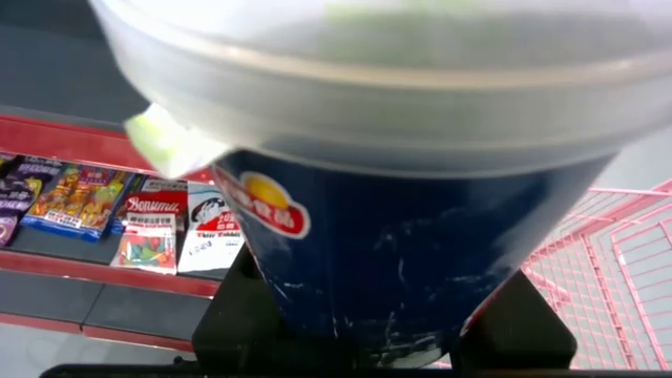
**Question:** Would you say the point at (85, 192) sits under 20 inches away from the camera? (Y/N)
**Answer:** N

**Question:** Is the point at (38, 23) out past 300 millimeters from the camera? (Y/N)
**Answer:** Y

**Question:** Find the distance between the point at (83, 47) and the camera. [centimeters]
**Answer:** 42.2

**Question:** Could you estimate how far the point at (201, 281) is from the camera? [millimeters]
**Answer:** 689

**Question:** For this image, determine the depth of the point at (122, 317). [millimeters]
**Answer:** 1006

